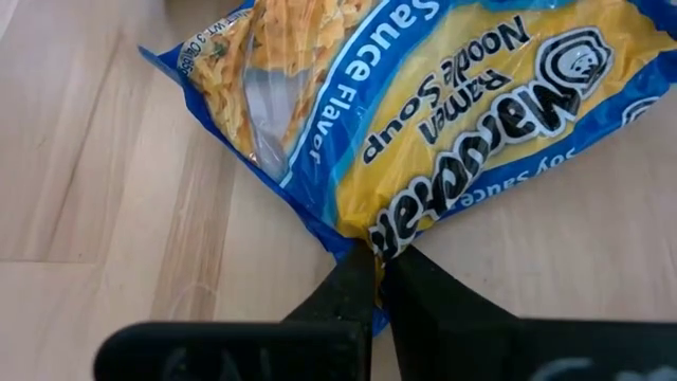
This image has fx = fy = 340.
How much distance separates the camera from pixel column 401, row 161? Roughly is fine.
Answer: 9cm
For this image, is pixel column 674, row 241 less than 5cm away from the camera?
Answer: Nope
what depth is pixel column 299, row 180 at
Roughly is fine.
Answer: 10cm
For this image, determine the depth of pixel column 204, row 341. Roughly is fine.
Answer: 3cm
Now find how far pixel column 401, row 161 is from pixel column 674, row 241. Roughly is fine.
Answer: 8cm
